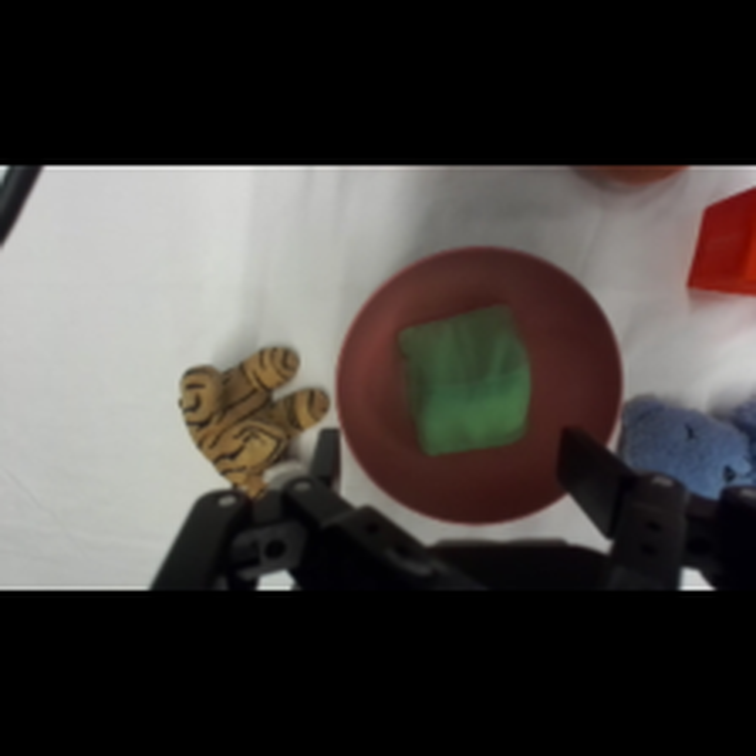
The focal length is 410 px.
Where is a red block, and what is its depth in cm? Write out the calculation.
Location: (727, 241)
Opposite edges: (722, 200), (722, 291)
Apparent span = 291 - 200 = 91 px
Physical span ≈ 6.1 cm
Depth = focal length · physical span / apparent span = 410 · 6.1 / 91 = 27.5 cm
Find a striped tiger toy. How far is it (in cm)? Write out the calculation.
Location: (251, 410)
Opposite edges: (204, 453), (300, 357)
Apparent span = √((300 - 204)² + (453 - 357)²) = 136 px
Physical span ≈ 9.6 cm
Depth = focal length · physical span / apparent span = 410 · 9.6 / 136 = 28.9 cm
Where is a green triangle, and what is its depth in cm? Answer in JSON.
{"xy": [467, 383], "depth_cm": 26.6}
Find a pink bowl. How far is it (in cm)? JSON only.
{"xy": [379, 345], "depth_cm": 28.6}
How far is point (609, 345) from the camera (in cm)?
24.8
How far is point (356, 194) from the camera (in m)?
0.300
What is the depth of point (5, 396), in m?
0.339
